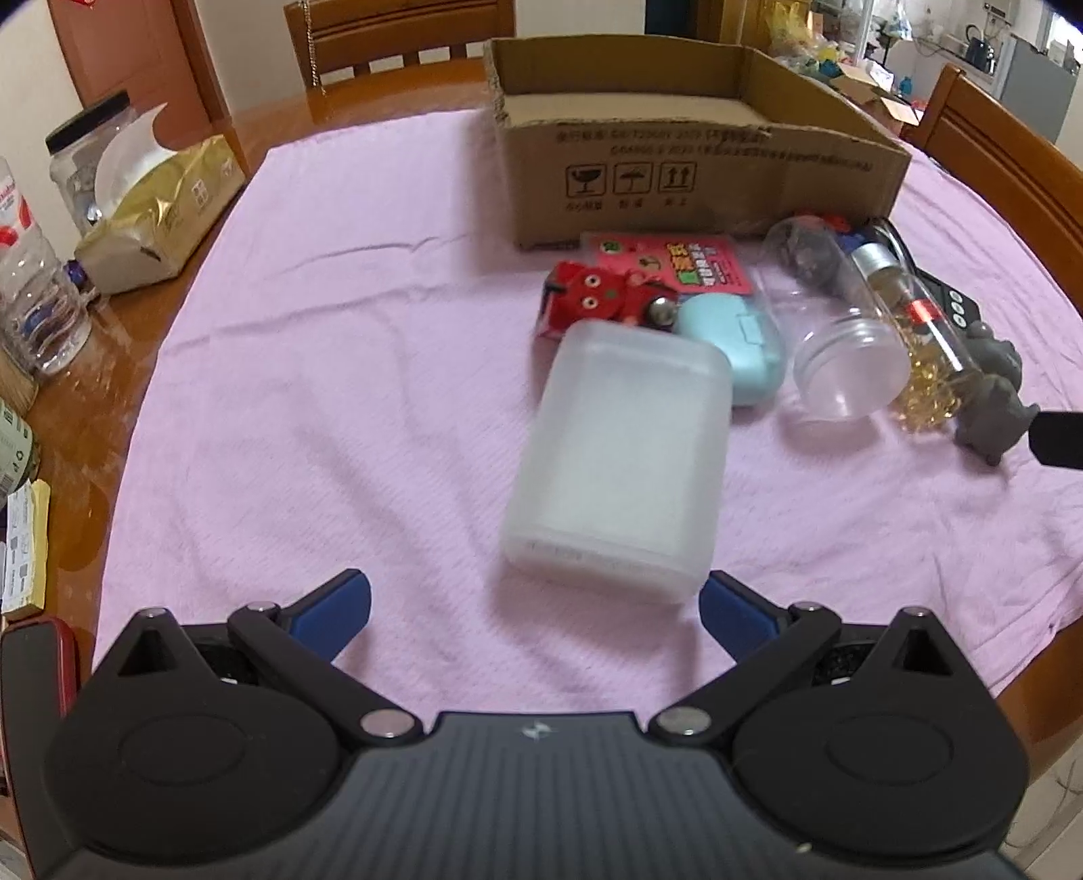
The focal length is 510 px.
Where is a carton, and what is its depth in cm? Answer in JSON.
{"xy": [622, 133], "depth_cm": 19.9}
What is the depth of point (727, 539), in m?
0.172
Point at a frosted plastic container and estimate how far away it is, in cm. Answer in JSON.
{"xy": [618, 484], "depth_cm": 14.5}
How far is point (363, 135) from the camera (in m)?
0.366
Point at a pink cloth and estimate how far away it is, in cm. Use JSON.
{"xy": [347, 380], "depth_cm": 21.6}
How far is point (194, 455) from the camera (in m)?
0.199
